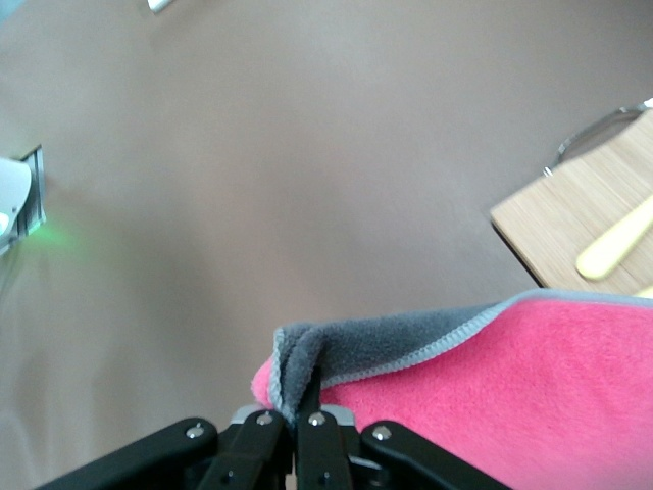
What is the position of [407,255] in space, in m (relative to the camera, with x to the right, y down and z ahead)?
(0.079, 0.009, 0.399)

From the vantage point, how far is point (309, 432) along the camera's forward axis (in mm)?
111

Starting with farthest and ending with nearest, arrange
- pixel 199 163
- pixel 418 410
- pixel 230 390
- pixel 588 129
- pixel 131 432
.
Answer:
pixel 199 163
pixel 131 432
pixel 230 390
pixel 588 129
pixel 418 410

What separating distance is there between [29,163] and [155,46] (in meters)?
0.332

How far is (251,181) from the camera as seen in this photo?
20.14 inches

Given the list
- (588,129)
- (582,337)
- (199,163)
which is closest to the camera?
(582,337)

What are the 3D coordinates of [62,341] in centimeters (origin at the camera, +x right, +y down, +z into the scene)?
(-38.0, 13.5, 55.9)

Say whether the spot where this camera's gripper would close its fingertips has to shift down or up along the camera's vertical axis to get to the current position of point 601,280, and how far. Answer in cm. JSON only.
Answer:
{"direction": "up", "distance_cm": 3.3}

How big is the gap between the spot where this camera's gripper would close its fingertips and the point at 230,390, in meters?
0.300

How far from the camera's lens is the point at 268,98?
54.6 cm

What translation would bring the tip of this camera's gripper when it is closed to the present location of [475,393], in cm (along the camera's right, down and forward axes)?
(9.7, 2.7, 6.7)

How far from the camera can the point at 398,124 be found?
1.479 feet

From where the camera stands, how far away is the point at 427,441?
0.351ft

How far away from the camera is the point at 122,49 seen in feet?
2.428

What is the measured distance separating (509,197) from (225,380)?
0.352m

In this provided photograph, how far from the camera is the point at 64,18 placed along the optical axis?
2.875ft

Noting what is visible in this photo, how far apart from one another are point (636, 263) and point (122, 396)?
1.824ft

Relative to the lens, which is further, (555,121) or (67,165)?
(67,165)

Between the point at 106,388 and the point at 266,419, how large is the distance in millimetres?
485

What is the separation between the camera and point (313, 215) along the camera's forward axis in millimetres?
457

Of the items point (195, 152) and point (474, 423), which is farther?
point (195, 152)

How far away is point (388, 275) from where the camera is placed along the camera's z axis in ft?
1.315

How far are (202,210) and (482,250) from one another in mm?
355

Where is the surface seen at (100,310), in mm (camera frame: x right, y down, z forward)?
(-319, 90, 548)

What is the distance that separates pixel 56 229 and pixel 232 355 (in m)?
0.426

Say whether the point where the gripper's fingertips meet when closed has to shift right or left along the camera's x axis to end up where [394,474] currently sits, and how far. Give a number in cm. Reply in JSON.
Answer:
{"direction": "right", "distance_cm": 2.8}

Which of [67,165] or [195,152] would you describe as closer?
[195,152]
